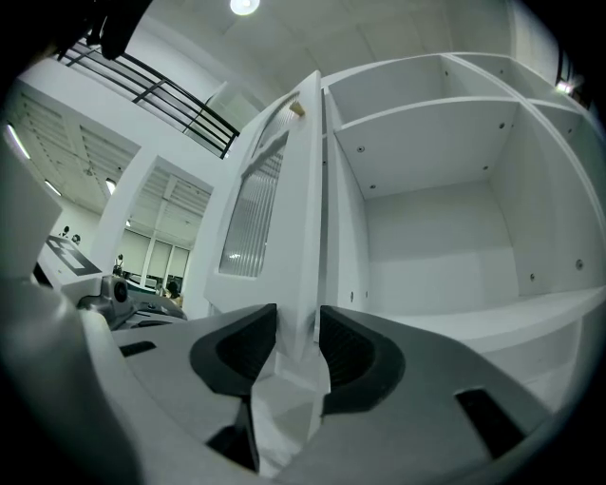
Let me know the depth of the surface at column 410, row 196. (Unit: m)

0.328

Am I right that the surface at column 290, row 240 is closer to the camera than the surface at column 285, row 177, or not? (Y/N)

Y

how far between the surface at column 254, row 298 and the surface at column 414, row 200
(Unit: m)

0.429

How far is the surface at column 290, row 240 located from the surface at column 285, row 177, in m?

0.073

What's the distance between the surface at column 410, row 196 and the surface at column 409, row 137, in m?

0.179

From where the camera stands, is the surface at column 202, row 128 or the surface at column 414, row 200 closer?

surface at column 414, row 200

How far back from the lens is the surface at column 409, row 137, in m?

0.194

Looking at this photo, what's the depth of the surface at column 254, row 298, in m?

0.131

